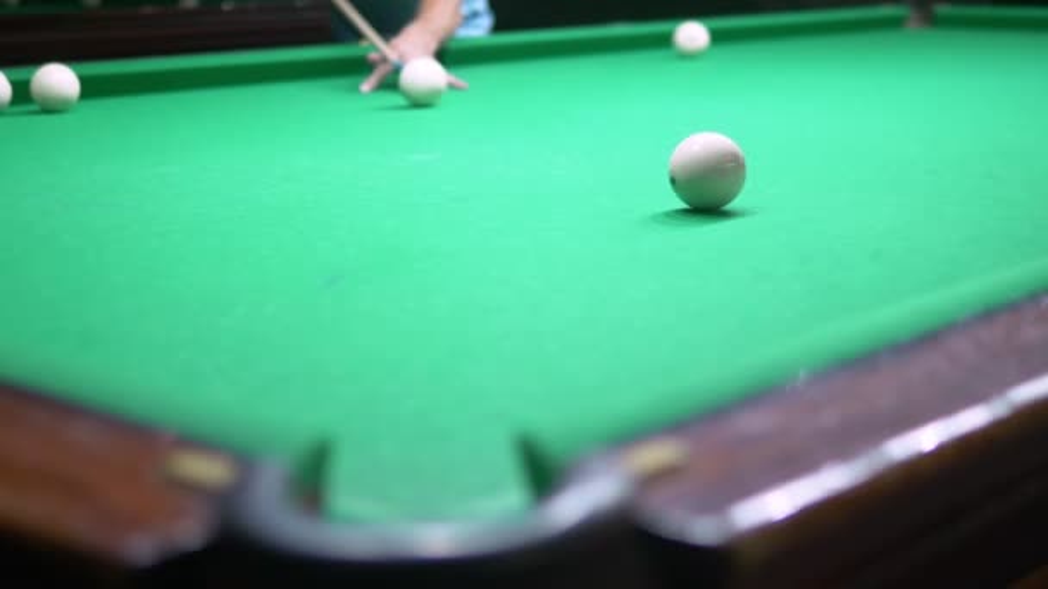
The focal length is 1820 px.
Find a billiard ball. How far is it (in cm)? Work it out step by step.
Location: (707, 171)
Opposite edges: (692, 207), (721, 135)
Size in pixels = sqrt((721 - 692)^2 + (207 - 135)^2) = 78 px
Physical size ≈ 6.8 cm
Distance from the camera = focal length * physical size / size in pixels = 1820 * 6.8 / 78 = 158.7 cm
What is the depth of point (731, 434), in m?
1.159
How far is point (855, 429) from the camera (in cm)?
117.0
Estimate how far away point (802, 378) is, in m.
1.207
